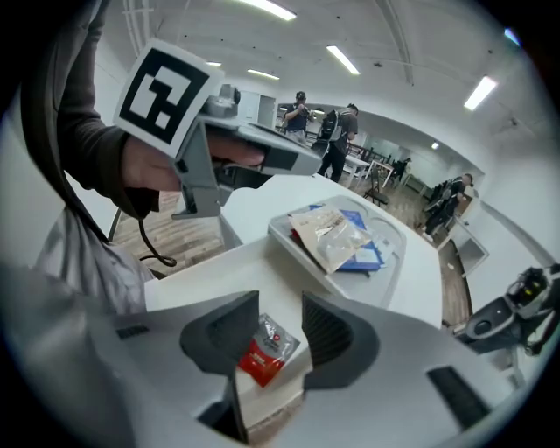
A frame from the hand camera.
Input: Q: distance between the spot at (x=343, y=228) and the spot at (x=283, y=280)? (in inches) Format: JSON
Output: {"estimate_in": 4.8}
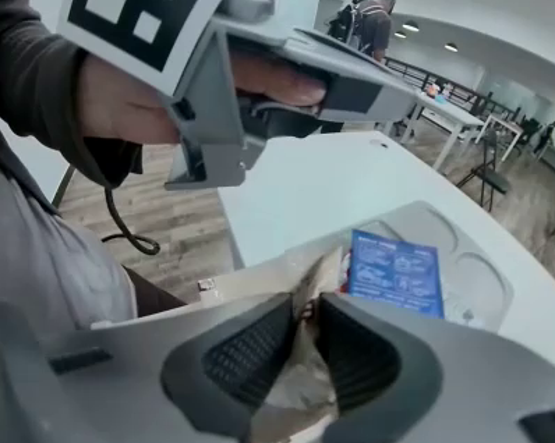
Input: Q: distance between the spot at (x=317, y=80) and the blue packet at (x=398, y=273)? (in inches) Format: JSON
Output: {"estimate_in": 7.1}
